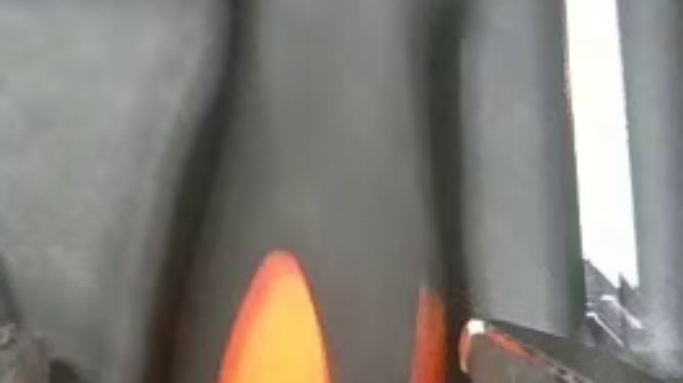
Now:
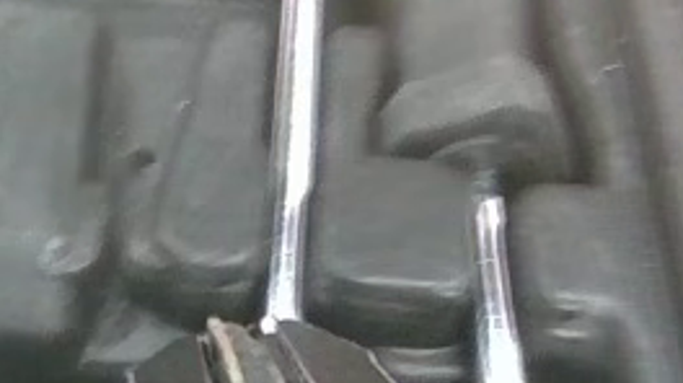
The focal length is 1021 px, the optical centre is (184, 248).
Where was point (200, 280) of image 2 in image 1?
out of view
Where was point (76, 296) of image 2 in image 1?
out of view
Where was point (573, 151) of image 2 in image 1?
out of view
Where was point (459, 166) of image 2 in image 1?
out of view
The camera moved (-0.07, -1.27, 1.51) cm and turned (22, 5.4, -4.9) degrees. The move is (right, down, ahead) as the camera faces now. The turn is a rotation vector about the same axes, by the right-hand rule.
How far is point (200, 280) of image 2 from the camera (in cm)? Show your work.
In image 1: out of view, so can't triangulate
Estimated depth ≈ 11.2 cm
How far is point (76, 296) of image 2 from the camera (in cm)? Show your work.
In image 1: out of view, so can't triangulate
Estimated depth ≈ 11.4 cm
